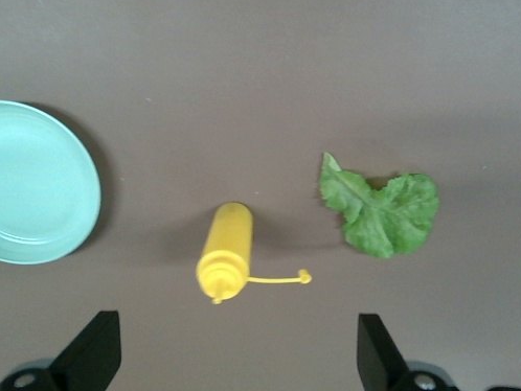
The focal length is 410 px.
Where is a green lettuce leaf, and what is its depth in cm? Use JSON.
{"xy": [388, 220], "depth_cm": 50.1}
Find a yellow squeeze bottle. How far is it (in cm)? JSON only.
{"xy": [223, 267], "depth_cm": 36.3}
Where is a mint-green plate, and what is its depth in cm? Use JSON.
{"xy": [17, 193], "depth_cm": 48.5}
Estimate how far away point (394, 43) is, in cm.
45.0
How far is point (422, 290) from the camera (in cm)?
54.3
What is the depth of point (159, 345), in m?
0.559
